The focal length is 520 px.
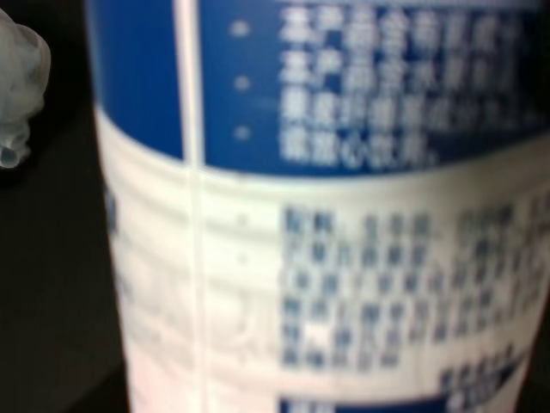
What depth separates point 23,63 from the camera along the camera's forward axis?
0.35 m

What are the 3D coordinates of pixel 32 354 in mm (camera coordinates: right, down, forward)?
(-159, 93, 337)

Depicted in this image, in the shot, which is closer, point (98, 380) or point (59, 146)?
point (98, 380)

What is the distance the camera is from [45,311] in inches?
13.56

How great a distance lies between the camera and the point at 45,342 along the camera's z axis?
13.33 inches

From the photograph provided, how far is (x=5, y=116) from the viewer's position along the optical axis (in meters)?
0.34

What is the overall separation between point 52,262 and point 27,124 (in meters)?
0.10

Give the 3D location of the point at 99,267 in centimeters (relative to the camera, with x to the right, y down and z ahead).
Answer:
(-12.1, 3.8, 35.0)

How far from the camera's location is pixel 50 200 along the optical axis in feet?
1.20

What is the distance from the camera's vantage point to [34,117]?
384 mm

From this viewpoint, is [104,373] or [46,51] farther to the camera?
[46,51]

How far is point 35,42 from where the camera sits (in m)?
0.36

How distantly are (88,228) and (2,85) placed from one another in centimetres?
10.4

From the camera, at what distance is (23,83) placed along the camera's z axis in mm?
349

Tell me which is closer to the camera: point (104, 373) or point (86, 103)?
point (104, 373)

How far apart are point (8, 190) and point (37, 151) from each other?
0.112ft

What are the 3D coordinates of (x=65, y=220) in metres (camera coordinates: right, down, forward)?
(-0.147, 0.007, 0.361)

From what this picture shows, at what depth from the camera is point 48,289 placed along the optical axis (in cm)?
34.8

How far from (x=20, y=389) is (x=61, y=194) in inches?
5.07

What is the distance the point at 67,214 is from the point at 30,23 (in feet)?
0.53
